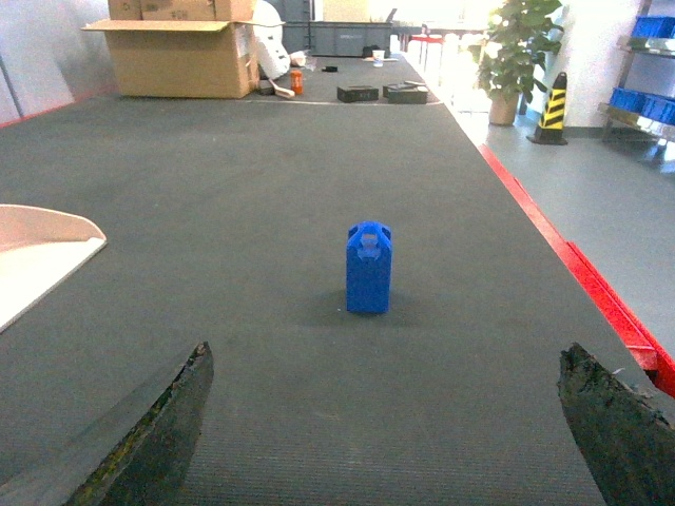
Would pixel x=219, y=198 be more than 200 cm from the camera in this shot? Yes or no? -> no
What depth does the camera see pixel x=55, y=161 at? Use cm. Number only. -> 90.8
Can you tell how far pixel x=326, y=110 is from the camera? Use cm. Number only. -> 138.0
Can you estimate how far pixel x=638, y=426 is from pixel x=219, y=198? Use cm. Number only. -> 72.3
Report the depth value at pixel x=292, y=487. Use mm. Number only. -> 294
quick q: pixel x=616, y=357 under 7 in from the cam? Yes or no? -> no
